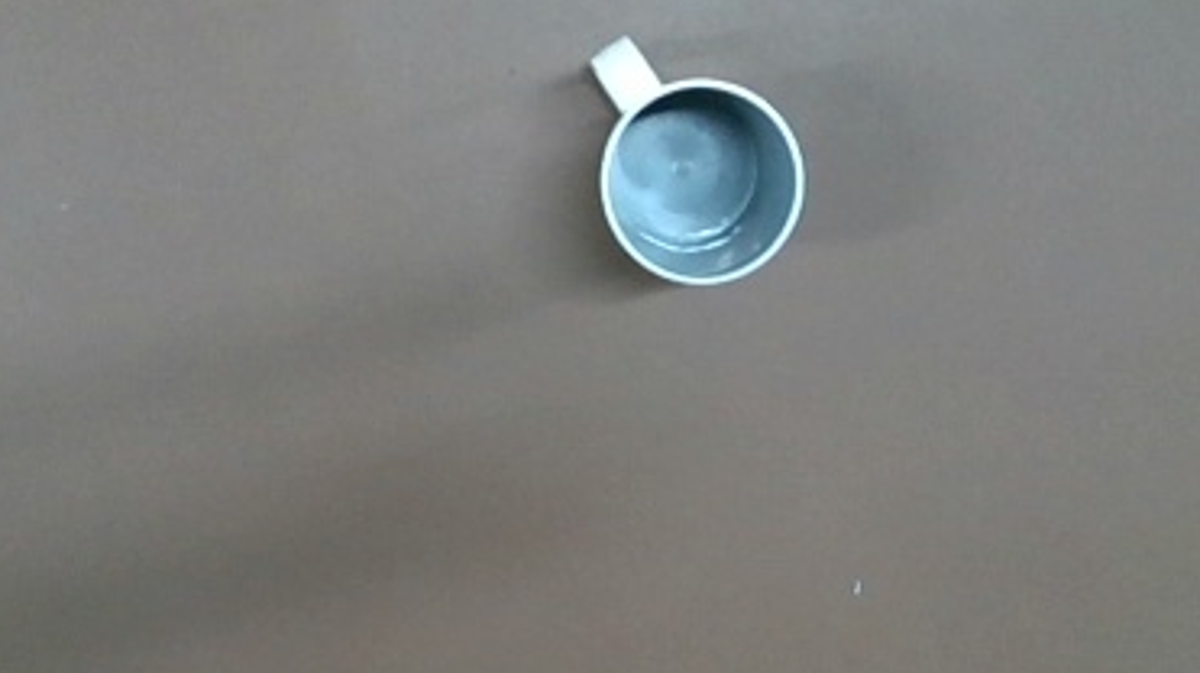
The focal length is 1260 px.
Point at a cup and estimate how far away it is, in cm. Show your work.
Pixel: (703, 179)
Edges: (603, 168), (796, 150)
Size in the image = sqrt((796 - 603)^2 + (168 - 150)^2) = 194 px
Actual size: about 9.1 cm
Distance from the camera = focal length * actual size / size in the image = 1260 * 9.1 / 194 = 59.1 cm
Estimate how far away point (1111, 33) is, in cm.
57.8
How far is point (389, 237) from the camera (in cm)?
61.1
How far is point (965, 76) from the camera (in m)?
0.585
